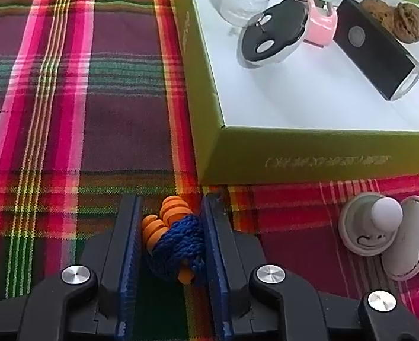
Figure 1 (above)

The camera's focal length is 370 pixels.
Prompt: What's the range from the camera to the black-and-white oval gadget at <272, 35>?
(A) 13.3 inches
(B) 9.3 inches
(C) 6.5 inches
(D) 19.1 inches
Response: C

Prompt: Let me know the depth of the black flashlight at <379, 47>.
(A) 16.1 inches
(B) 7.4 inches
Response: B

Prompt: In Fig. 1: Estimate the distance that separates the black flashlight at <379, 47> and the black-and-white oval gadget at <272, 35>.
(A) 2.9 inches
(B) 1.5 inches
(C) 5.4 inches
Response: A

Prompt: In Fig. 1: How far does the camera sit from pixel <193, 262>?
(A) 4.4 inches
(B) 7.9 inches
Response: A

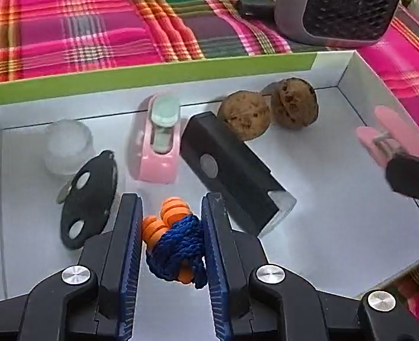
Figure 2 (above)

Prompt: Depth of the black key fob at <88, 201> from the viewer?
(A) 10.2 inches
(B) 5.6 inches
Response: B

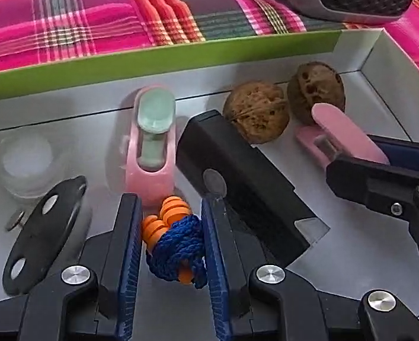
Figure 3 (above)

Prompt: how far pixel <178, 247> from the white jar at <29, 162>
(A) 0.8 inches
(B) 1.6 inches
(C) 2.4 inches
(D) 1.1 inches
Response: C

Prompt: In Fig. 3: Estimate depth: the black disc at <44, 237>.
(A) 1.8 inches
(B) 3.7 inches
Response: B

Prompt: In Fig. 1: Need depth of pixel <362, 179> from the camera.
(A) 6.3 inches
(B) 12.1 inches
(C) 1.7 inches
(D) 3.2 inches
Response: A

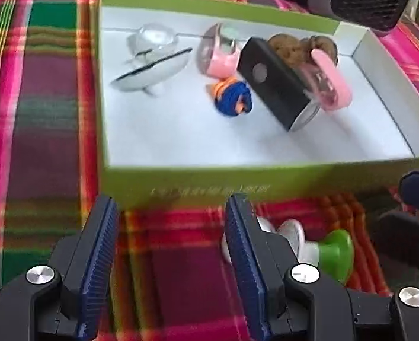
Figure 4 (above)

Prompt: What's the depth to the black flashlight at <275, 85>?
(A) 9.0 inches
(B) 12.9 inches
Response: A

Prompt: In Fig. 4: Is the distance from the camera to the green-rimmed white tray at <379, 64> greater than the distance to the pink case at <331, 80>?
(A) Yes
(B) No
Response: A

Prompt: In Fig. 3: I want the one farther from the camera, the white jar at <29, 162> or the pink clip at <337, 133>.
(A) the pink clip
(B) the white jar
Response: A

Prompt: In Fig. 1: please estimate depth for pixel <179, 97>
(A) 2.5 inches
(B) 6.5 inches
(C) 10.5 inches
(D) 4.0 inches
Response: B

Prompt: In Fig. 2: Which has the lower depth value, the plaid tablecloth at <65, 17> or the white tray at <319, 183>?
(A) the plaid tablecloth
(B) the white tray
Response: B

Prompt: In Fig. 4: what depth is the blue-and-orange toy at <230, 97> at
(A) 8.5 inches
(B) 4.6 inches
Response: A

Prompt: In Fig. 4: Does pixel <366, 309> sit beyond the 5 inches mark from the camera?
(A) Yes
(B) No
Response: B

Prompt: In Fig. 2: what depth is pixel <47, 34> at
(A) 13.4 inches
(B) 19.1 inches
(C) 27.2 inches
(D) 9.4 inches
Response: D

